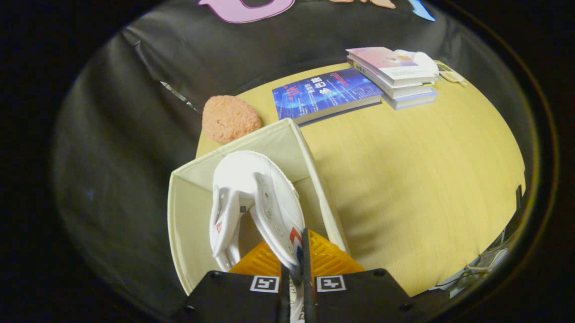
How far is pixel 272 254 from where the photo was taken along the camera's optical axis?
99 mm

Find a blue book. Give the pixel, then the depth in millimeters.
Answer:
(324,93), 369 millimeters

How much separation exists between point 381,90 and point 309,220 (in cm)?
39.3

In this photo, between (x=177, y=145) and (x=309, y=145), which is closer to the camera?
(x=309, y=145)

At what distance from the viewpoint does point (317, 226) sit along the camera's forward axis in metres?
0.254

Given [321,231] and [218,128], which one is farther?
[218,128]

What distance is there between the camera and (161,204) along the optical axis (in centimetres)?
38.2

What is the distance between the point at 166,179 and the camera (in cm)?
43.7

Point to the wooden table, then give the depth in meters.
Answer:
(425,183), 0.229 meters

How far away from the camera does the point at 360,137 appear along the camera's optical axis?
324 mm

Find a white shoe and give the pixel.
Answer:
(254, 203)

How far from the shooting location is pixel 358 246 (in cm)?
21.9

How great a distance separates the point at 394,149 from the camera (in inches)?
11.26

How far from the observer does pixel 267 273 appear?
0.249ft

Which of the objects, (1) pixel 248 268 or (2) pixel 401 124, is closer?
(1) pixel 248 268

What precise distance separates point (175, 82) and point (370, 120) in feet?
2.326

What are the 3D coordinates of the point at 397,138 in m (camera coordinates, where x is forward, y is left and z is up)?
(0.295, -0.232, 0.061)

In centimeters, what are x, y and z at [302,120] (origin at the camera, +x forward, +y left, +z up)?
(36.9, -3.4, 11.0)

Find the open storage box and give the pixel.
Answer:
(186, 218)

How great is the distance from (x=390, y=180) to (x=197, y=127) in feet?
2.352

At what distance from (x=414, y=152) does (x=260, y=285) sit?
357 mm
